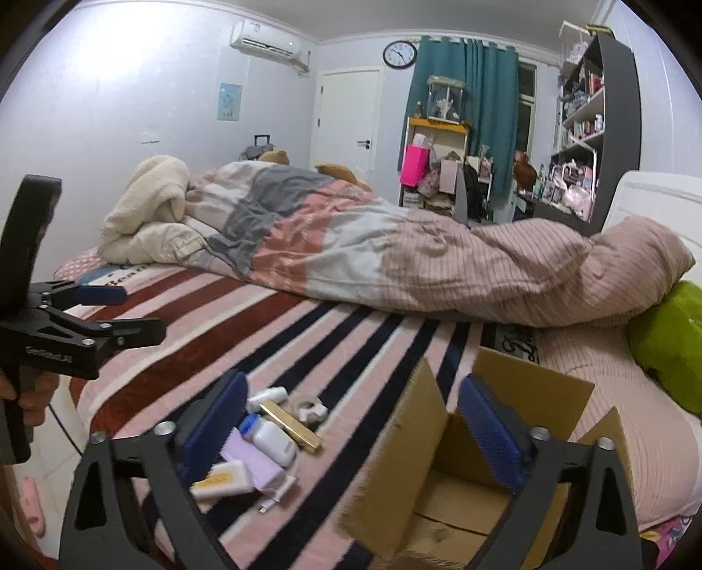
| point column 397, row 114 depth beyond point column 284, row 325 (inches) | 78.9 |
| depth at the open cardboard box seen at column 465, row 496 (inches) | 8.8 |
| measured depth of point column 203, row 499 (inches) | 7.8 |
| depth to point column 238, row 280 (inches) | 24.1 |
